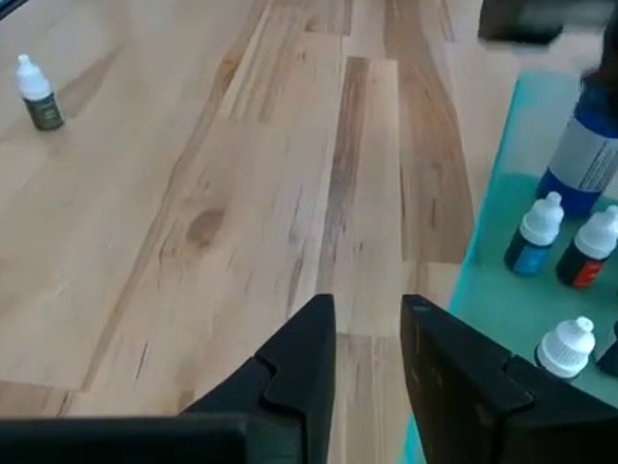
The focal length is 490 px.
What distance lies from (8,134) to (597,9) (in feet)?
1.126

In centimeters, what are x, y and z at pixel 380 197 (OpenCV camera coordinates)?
(4.4, -2.1, 29.9)

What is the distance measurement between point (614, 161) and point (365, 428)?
19.3cm

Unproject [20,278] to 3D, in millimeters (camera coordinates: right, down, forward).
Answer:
(-145, 23, 249)

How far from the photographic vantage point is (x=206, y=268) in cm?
25.7

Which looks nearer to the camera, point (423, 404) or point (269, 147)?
point (423, 404)

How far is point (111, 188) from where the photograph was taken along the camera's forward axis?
0.297 metres

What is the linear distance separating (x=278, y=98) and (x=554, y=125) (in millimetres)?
195

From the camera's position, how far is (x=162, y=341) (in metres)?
0.226

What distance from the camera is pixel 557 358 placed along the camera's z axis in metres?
0.191

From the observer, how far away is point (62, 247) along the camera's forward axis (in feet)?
0.867

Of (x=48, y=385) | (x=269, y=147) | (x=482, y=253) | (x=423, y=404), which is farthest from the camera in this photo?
(x=269, y=147)

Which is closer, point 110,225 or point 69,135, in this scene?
point 110,225

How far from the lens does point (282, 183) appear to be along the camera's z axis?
30.5 centimetres

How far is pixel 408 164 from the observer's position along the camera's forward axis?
1.058 feet

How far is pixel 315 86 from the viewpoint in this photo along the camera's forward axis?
387 mm

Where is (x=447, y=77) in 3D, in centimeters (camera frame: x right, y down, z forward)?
(11.8, -13.0, 40.7)

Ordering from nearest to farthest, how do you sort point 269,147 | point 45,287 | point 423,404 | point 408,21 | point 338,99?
point 423,404 → point 45,287 → point 269,147 → point 338,99 → point 408,21

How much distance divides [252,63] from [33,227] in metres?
0.220

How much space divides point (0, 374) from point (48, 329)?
0.085 feet

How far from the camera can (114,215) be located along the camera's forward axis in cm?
28.2

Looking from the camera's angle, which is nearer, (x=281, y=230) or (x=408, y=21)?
(x=281, y=230)

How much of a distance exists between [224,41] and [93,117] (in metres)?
0.148
